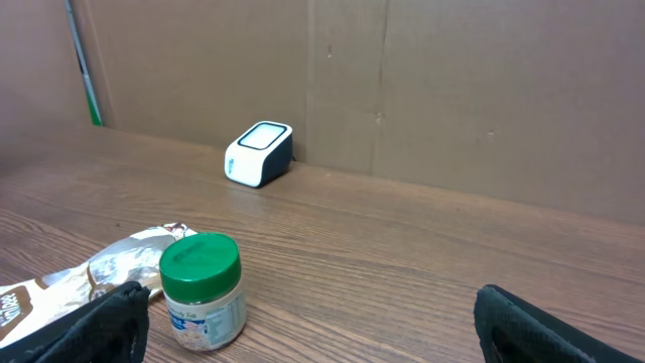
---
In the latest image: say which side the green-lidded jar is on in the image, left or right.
left

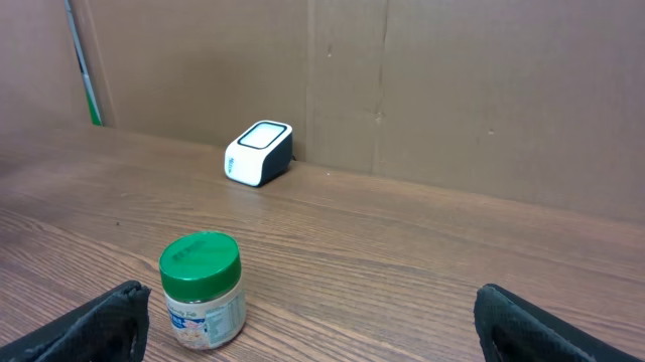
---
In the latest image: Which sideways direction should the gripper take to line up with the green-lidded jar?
left

